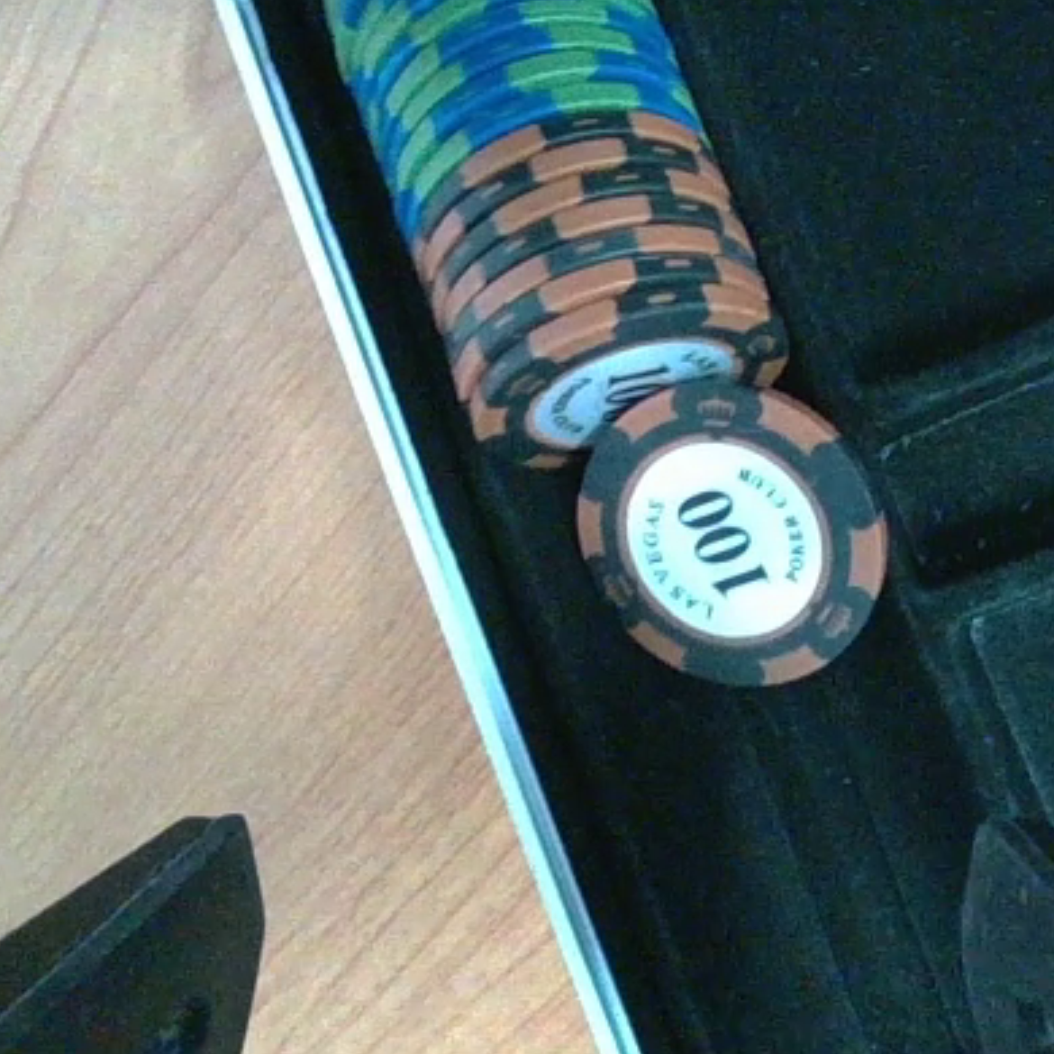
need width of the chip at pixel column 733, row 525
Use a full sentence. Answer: The chip at pixel column 733, row 525 measures 3.5 centimeters across.
